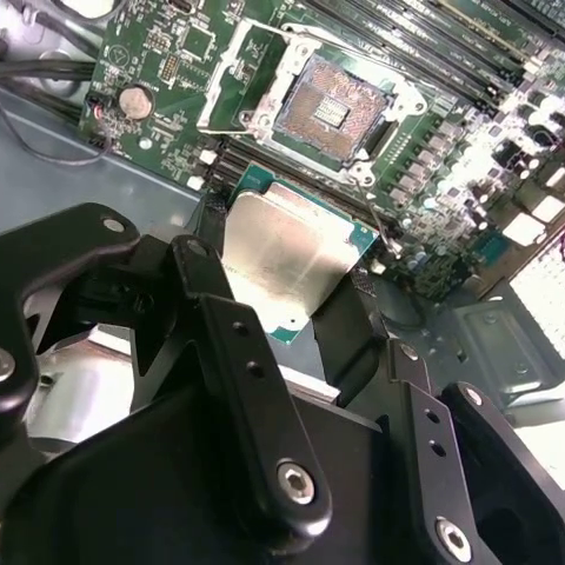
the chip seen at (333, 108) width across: 5.7 centimetres
